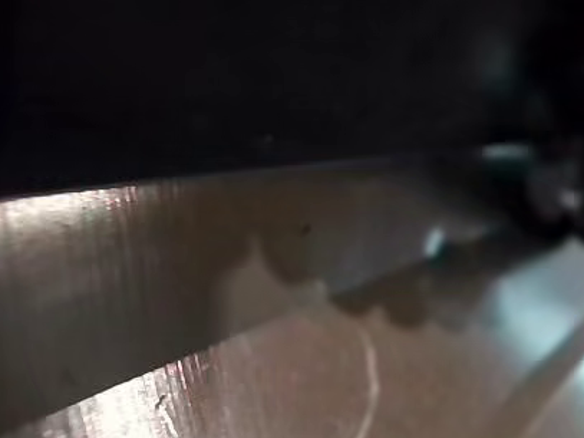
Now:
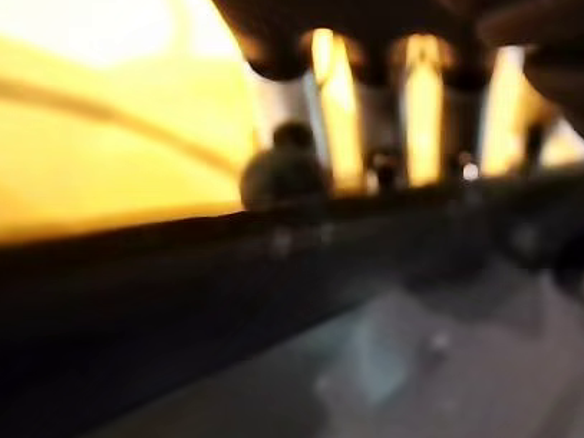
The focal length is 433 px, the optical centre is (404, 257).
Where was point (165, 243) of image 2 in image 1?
on the gripper
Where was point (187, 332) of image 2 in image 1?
on the gripper
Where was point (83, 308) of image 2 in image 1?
on the gripper
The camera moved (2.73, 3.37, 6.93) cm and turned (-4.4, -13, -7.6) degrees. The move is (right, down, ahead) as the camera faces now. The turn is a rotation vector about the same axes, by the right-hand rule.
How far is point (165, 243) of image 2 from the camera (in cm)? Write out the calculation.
Same point in image 1: it moves with the camera, so can't triangulate
Estimated depth ≈ 4.2 cm
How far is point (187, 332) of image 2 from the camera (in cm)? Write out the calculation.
Same point in image 1: it moves with the camera, so can't triangulate
Estimated depth ≈ 5.4 cm
